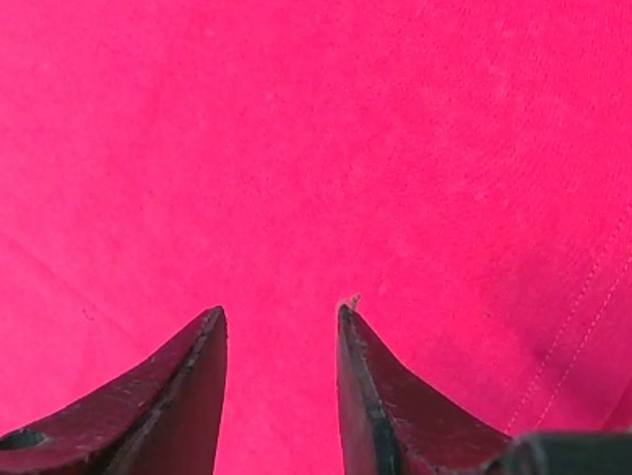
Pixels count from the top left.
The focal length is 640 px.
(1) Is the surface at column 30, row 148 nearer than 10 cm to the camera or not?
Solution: no
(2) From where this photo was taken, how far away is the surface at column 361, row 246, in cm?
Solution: Around 20.9 cm.
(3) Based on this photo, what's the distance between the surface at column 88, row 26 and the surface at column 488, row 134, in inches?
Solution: I'd say 6.7 in.
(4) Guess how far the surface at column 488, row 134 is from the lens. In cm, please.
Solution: That's 18.3 cm.
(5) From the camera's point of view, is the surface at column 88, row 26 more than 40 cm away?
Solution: no
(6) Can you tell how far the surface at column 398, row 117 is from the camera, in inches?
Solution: The camera is 7.7 in from the surface at column 398, row 117.
